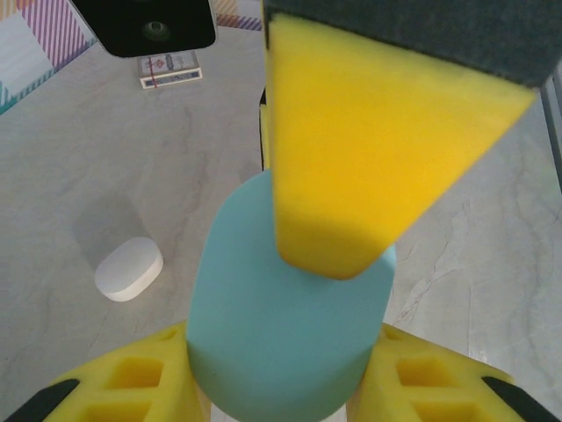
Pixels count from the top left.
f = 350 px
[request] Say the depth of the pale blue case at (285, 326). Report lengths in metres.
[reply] 0.069 metres
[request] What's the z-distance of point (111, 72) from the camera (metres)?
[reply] 0.538 metres
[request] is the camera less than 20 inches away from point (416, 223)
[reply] yes
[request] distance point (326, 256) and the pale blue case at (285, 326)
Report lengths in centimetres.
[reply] 1.8 centimetres
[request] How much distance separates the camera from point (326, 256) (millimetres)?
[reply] 61 millimetres
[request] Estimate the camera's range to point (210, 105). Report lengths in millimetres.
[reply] 475 millimetres
